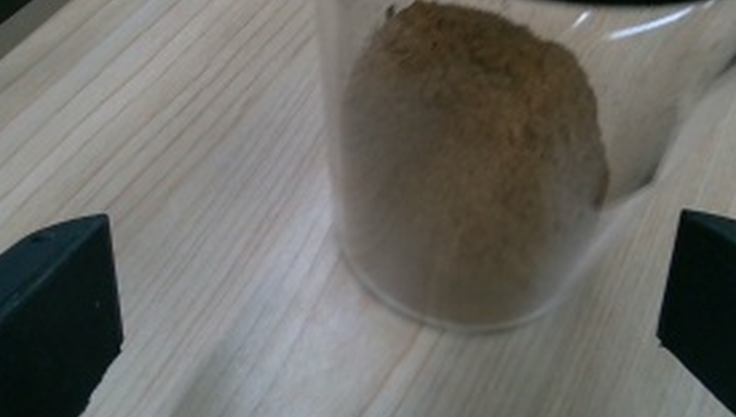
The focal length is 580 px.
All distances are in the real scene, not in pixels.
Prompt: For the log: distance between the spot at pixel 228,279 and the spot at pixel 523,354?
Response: 6.7 centimeters

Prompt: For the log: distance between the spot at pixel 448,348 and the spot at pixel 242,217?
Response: 5.7 centimeters

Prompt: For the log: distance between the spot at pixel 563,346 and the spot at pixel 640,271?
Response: 2.8 centimeters

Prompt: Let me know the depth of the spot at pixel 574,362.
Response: 12.7 centimeters

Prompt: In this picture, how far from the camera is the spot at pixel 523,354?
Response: 12.7 centimeters

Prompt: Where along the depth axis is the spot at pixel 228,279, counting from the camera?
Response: 13.2 centimeters

